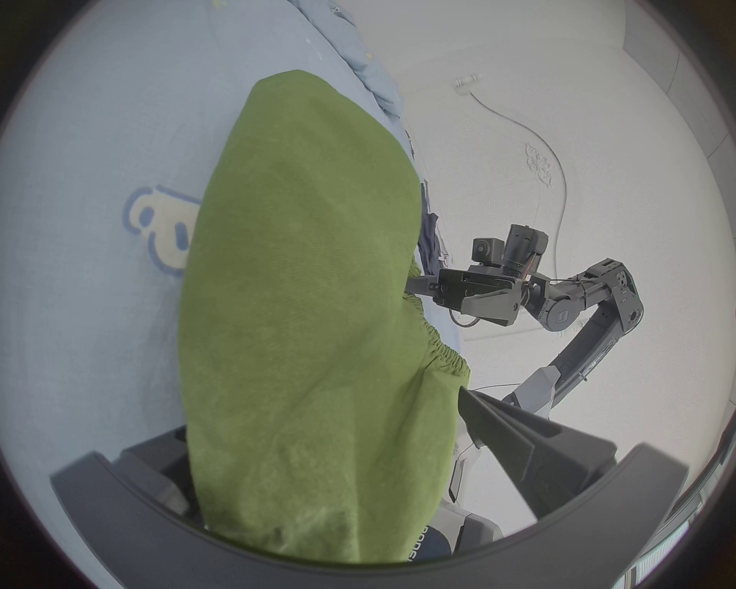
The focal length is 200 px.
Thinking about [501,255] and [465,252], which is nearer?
[501,255]

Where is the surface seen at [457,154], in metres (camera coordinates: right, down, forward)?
(0.426, -0.669, 0.777)

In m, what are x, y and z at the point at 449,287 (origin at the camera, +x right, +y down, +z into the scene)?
(0.102, -0.009, 0.239)

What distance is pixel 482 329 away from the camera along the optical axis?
29.31 inches

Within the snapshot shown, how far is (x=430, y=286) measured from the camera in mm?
245

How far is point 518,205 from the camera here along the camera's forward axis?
2.170ft

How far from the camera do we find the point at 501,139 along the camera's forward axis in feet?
2.183

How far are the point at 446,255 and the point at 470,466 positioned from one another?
73.4 cm

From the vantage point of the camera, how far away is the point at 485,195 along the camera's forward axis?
727 millimetres

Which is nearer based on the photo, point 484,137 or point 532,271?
point 532,271

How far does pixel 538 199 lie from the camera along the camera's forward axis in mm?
615

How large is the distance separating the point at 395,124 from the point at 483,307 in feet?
2.949

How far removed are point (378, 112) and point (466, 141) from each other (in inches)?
22.27

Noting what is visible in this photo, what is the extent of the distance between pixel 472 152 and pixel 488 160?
0.298 feet

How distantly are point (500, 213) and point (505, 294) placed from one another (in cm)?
78.4

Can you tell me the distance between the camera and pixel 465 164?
761 mm

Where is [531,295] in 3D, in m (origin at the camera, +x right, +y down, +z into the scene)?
(0.238, 0.001, 0.240)

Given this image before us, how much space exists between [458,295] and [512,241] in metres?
0.112

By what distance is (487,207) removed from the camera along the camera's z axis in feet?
2.387

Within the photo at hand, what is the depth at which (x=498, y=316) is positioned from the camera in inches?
5.96
